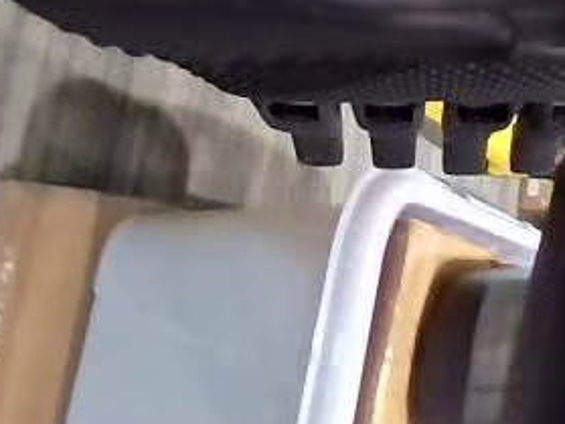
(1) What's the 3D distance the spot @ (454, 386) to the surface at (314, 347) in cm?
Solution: about 9.5 cm
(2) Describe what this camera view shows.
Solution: A black textured part with a row of stubby teeth hangs across the top of the view. Below it are a flat grey panel, a pale curved rim and some brown, cardboard-like surfaces. Behind them is a blurry greyish surface with a dark shadow on it, and small bits of yellow show between the teeth.
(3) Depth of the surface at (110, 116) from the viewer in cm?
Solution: about 84.0 cm
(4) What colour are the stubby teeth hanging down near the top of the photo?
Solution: The teeth are black.
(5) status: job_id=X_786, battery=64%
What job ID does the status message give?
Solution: The job ID is X_786.
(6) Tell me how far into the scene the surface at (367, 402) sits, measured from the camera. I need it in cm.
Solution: about 38.2 cm
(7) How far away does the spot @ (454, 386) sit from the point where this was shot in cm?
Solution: about 37.8 cm
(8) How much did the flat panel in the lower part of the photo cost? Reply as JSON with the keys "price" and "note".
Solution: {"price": null, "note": "The photo can't show what the panel cost, so I can't tell."}
